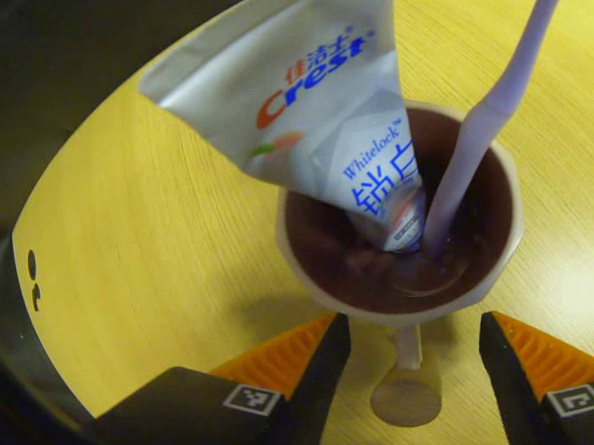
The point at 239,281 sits 10 inches from the camera.
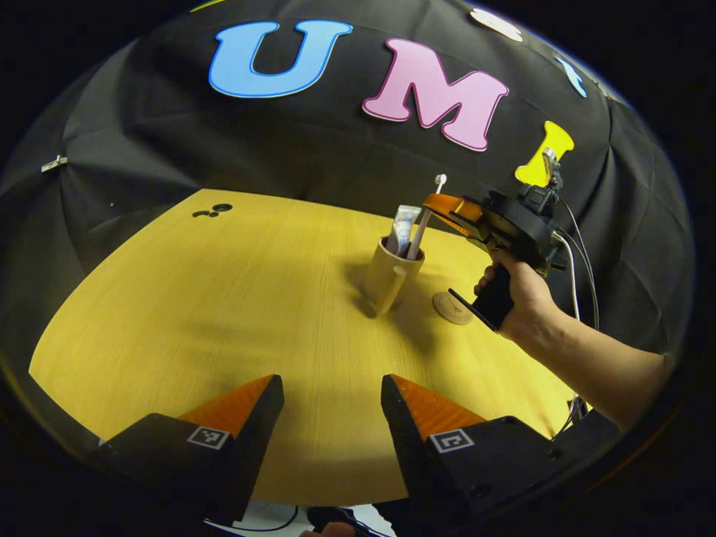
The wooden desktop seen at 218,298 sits 12 inches from the camera.
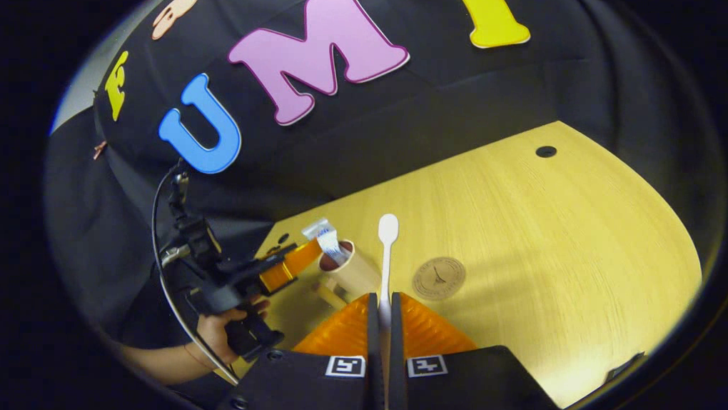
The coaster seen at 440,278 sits 13 inches from the camera.
